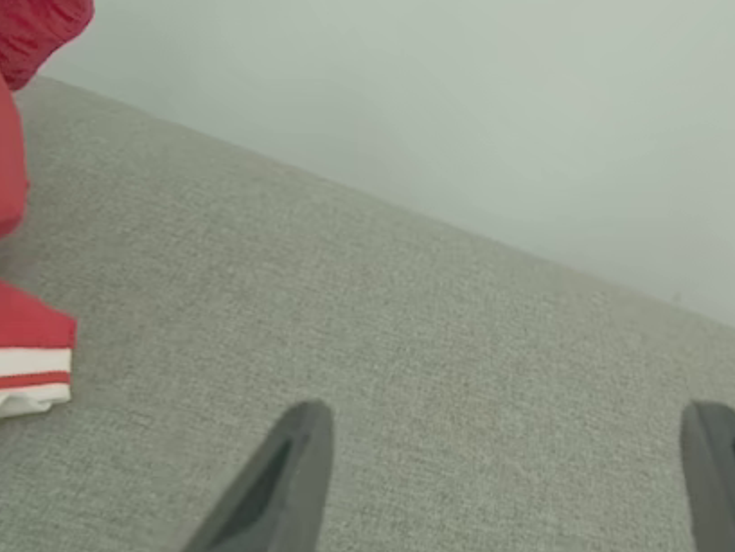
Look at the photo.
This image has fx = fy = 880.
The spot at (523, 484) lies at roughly 27 centimeters from the camera.
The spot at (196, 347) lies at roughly 29 centimeters from the camera.
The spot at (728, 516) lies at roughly 8 centimeters from the camera.
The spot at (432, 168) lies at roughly 58 centimeters from the camera.
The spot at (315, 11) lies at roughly 54 centimeters from the camera.
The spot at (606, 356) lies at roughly 35 centimeters from the camera.
